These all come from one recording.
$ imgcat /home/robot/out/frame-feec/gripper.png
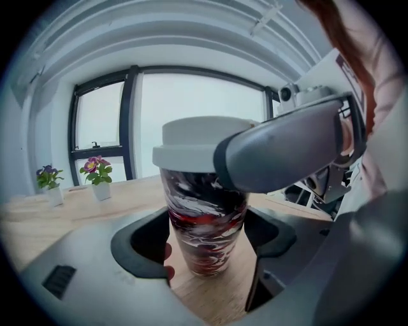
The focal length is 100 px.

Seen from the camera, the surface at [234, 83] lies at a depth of 0.968 m.
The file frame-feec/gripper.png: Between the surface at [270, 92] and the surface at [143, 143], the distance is 1.748 m.
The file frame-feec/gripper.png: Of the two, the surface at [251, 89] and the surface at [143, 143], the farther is the surface at [251, 89].
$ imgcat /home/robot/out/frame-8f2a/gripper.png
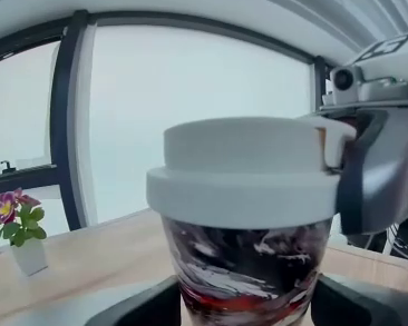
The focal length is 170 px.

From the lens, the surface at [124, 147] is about 0.932 m away.
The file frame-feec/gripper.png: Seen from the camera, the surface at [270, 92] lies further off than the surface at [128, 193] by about 0.714 m.
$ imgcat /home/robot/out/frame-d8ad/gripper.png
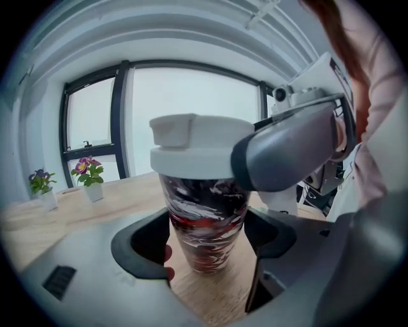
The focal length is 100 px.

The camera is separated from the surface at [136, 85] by 0.685 m.
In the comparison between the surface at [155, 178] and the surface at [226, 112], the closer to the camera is the surface at [155, 178].
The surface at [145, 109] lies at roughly 0.781 m from the camera.
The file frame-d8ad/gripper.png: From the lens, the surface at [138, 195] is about 0.288 m away.
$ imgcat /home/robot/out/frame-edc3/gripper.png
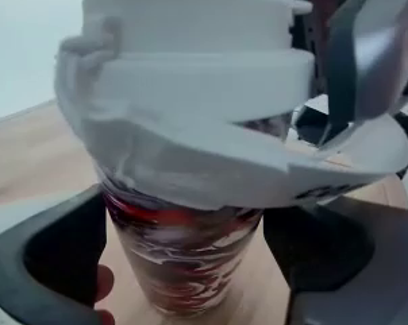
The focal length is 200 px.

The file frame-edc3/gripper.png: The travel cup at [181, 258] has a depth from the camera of 0.101 m.
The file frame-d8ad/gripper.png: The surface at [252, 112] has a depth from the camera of 1.117 m.
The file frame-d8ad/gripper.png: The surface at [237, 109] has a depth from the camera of 1.050 m.
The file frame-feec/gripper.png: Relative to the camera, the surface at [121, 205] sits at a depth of 0.228 m.
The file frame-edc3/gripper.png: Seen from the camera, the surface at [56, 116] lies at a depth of 0.385 m.
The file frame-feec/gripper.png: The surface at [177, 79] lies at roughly 0.825 m from the camera.
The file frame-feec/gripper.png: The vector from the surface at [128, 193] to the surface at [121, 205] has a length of 0.087 m.
